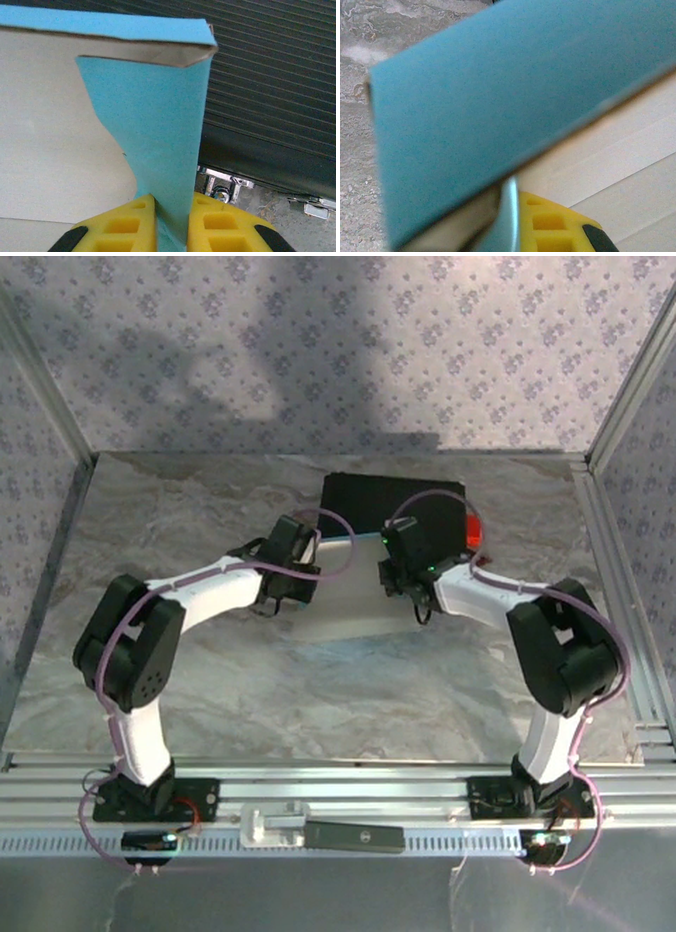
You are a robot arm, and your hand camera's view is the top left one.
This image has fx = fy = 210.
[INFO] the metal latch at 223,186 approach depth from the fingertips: 0.8 inches
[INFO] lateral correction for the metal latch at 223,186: right
